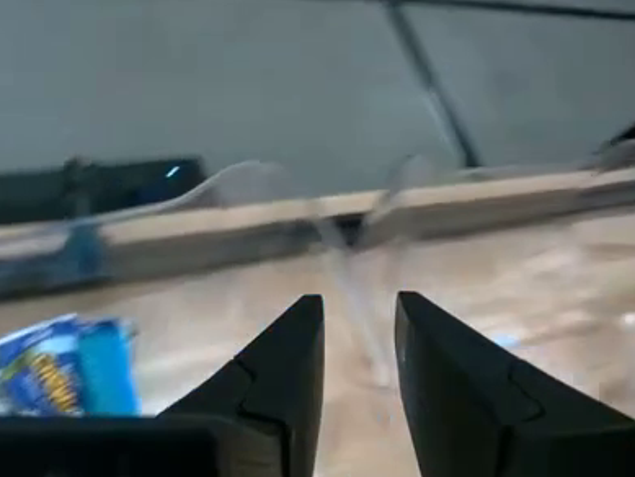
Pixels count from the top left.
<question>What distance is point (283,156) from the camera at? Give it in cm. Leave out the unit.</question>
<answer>150.4</answer>
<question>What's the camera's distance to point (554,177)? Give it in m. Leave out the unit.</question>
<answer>0.492</answer>
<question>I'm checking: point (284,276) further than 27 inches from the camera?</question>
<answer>No</answer>
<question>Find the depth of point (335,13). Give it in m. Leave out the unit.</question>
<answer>1.937</answer>
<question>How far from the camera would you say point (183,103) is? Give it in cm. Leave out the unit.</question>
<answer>148.3</answer>
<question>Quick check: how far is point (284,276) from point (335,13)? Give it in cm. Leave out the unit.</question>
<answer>178.8</answer>
